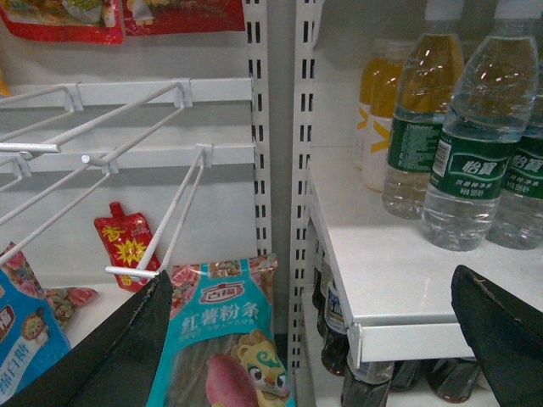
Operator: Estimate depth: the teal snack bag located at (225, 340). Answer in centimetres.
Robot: ~48.6 centimetres
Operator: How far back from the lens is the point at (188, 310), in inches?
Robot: ~22.3 inches
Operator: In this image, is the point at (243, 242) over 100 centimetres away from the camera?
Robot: no
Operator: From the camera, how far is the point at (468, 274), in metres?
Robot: ~0.093 metres
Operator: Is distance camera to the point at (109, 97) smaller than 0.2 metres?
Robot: no
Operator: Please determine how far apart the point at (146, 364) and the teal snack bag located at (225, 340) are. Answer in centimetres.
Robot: ~43.1 centimetres
